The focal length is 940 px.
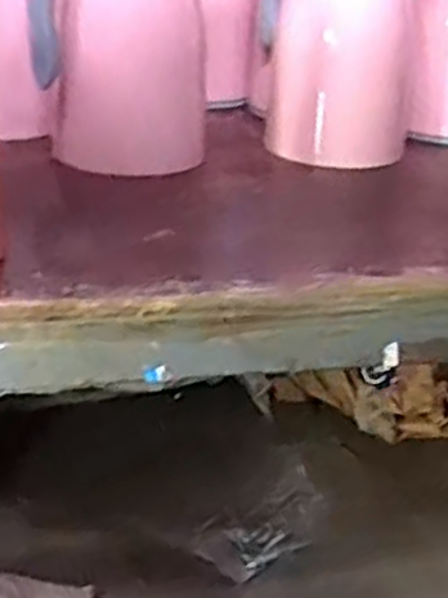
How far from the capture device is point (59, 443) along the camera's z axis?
153.8 centimetres

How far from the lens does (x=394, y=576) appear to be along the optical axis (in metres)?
1.430

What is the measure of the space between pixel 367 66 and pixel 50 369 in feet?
1.469

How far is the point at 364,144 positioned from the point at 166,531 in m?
0.835

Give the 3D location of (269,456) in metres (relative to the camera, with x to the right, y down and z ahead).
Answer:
(0.077, 0.266, 1.558)

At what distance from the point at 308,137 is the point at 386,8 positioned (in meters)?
0.136

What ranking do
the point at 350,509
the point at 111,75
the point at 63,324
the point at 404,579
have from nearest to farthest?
the point at 63,324
the point at 111,75
the point at 404,579
the point at 350,509

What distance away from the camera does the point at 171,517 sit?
1.522 metres

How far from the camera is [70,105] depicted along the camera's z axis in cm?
84.9

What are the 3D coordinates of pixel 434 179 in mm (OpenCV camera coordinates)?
(203, -113, 907)

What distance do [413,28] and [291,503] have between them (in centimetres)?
85.8

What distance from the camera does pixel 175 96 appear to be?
861mm

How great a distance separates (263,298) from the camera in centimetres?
61.2

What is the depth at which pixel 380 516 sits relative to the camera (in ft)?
5.403

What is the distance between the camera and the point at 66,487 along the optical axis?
1543mm

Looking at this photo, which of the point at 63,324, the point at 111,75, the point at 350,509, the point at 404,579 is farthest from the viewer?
the point at 350,509

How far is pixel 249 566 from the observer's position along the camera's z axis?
1367mm

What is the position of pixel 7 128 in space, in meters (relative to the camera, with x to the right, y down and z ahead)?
(-0.204, -0.159, 0.906)

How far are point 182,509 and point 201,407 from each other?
6.68 inches

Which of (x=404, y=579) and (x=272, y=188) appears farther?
(x=404, y=579)

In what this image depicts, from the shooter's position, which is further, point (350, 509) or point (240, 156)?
point (350, 509)

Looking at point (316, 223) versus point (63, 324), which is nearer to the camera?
point (63, 324)

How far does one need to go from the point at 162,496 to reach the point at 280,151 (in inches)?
30.24
